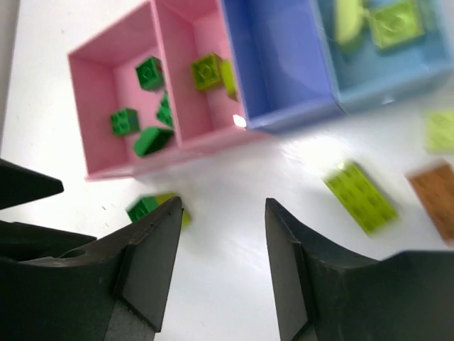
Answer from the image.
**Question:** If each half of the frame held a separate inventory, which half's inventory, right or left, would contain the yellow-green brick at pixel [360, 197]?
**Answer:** Right.

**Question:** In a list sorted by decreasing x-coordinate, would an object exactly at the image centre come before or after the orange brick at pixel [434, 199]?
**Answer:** After.

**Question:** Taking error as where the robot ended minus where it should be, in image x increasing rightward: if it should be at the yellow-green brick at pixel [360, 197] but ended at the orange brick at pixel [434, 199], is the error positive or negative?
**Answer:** Positive.

